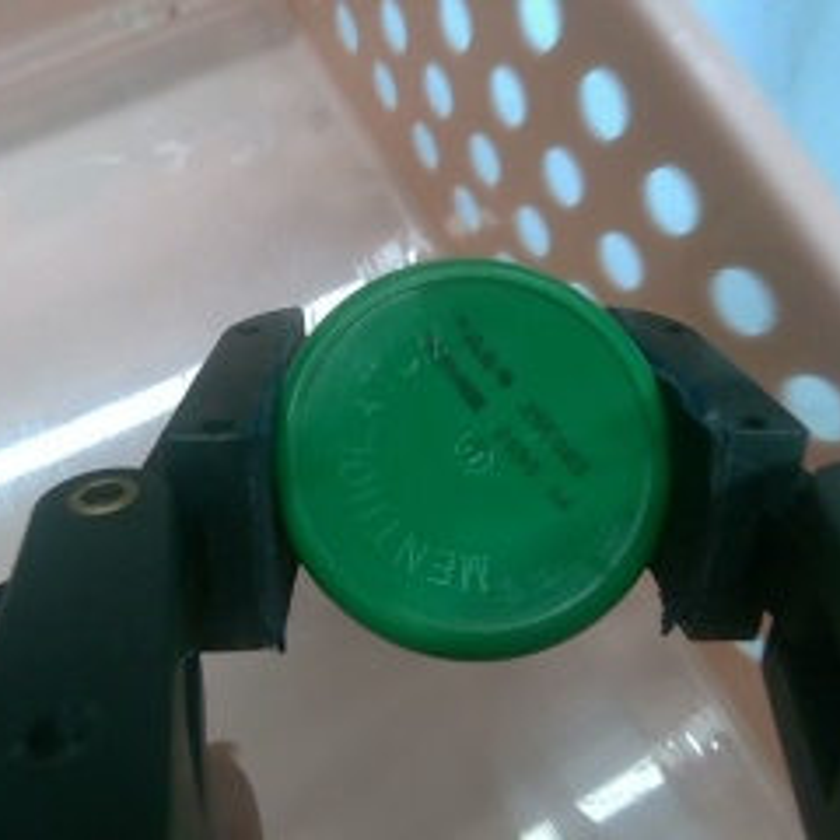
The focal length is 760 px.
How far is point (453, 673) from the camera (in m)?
0.14
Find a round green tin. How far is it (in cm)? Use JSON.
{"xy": [474, 460], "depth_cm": 8.4}
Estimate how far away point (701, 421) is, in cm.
7.9
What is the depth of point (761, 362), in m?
0.09
